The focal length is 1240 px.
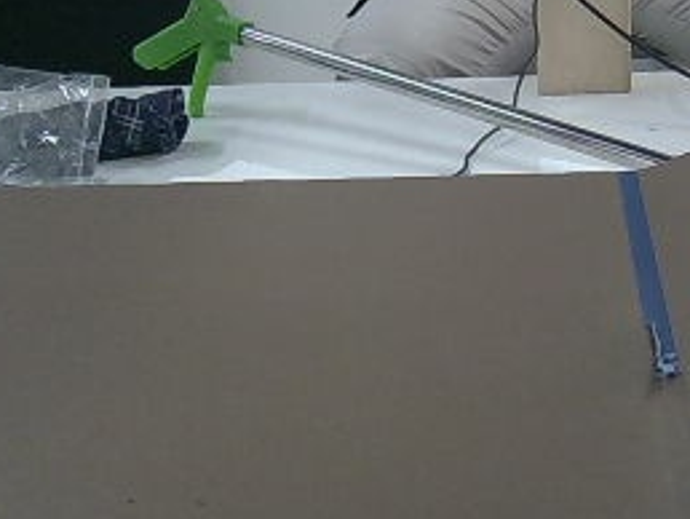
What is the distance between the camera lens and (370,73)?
1.085 metres

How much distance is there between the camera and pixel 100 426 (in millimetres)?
429

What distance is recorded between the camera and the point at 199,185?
2.213ft

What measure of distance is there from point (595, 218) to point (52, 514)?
0.991 feet

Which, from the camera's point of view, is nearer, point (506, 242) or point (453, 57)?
point (506, 242)

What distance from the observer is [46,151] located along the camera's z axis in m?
0.983

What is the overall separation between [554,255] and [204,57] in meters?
0.755

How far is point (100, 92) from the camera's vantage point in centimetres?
99.4

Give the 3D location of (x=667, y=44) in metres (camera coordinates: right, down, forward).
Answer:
(0.408, -0.274, 1.554)

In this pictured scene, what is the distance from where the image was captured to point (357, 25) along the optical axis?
1.469 meters

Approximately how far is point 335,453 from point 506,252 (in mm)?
182

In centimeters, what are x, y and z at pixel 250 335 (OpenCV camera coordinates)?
(-3.6, 3.0, 48.9)

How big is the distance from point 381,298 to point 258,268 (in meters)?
0.068

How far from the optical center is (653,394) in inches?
16.13

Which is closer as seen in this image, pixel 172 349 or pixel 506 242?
pixel 172 349

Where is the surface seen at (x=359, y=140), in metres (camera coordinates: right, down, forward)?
(0.014, -0.107, 1.127)

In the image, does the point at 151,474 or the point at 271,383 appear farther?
the point at 271,383

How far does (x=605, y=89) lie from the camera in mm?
1226

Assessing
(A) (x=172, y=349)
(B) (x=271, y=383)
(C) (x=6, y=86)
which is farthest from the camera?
(C) (x=6, y=86)

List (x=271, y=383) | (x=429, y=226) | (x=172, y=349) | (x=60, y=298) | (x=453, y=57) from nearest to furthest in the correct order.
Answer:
(x=271, y=383)
(x=172, y=349)
(x=60, y=298)
(x=429, y=226)
(x=453, y=57)

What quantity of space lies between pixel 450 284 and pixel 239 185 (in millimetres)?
190

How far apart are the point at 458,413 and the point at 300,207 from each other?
9.38 inches

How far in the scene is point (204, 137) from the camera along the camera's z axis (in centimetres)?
117.8
